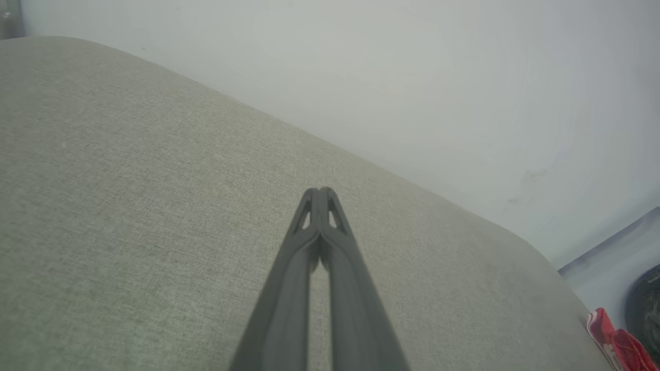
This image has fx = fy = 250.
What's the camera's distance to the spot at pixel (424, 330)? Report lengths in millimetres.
~236 mm
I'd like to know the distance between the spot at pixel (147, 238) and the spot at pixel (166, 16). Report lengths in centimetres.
~57.1 cm
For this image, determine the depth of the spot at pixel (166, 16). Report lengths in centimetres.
~53.4 cm
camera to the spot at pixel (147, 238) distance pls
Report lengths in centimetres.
~18.0 cm
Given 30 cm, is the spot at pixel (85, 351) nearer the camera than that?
Yep
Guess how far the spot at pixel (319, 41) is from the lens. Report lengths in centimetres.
~56.1 cm
